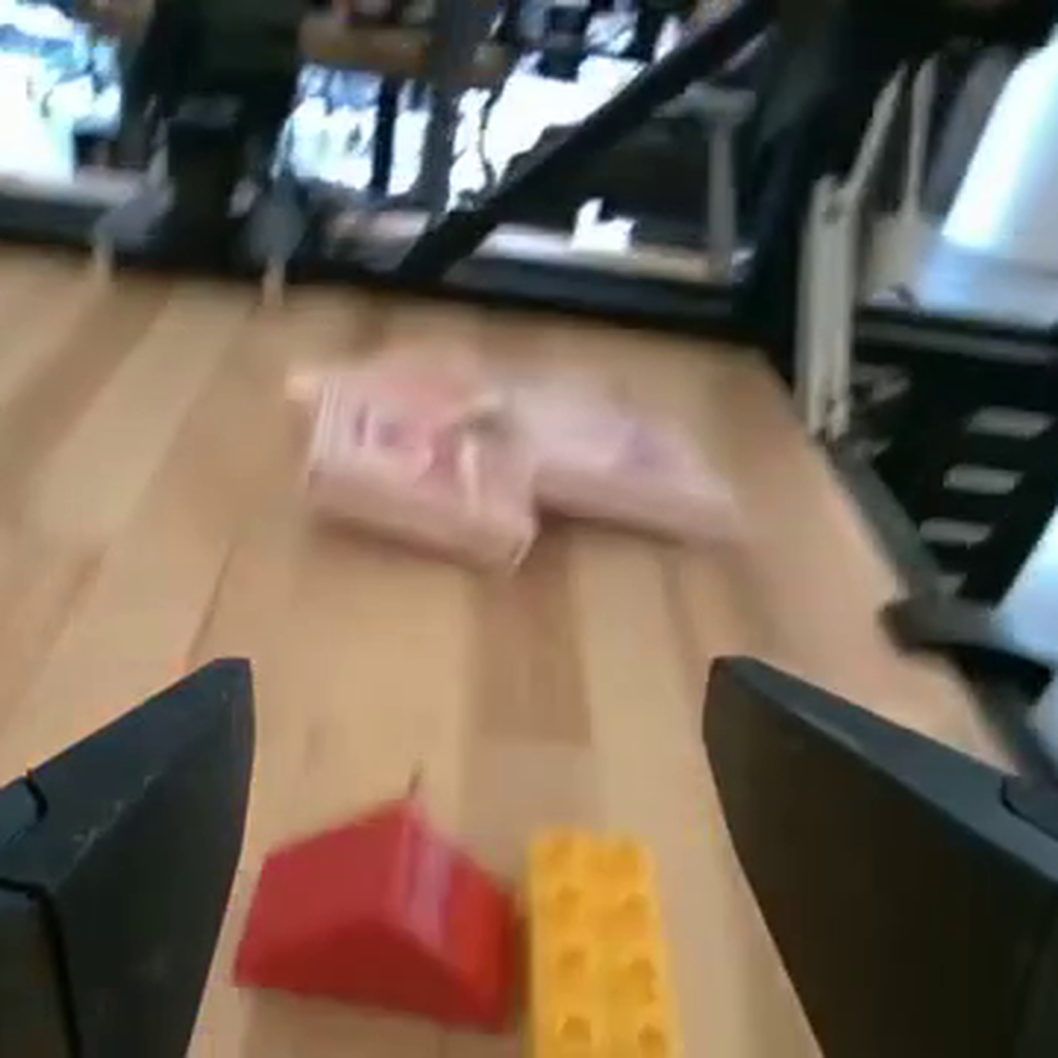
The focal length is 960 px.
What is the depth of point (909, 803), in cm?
7.1
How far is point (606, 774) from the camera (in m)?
0.292
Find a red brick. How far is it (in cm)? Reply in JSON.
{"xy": [380, 903], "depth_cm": 20.8}
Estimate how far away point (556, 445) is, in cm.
39.4
